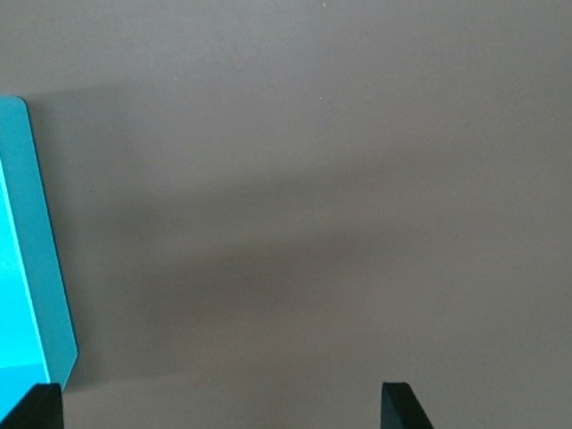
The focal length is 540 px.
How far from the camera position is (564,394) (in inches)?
26.35

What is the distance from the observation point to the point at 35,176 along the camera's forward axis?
0.543 metres

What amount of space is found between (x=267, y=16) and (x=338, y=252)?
26.2 cm

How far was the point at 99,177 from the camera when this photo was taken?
563mm

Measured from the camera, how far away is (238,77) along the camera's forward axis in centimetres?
54.5

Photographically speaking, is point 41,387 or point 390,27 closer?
point 41,387

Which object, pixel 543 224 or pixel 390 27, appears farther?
pixel 543 224

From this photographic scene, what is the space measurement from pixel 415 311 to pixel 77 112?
0.430 meters

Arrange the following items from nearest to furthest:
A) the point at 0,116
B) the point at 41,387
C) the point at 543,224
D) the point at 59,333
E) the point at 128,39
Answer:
the point at 41,387 < the point at 0,116 < the point at 128,39 < the point at 59,333 < the point at 543,224

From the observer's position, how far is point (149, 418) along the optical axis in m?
0.644

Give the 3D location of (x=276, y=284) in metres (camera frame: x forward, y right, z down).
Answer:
(0.608, -0.012, 0.078)

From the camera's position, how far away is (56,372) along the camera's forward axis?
1.786ft

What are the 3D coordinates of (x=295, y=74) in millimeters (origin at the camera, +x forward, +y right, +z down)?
(548, 10, -144)

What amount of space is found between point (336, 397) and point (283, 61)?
1.284 feet

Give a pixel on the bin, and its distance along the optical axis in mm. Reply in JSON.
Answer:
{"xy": [31, 224], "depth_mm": 518}

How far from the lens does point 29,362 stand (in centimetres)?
61.3

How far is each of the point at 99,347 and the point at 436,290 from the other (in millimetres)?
389

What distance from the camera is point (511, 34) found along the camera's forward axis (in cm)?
55.2
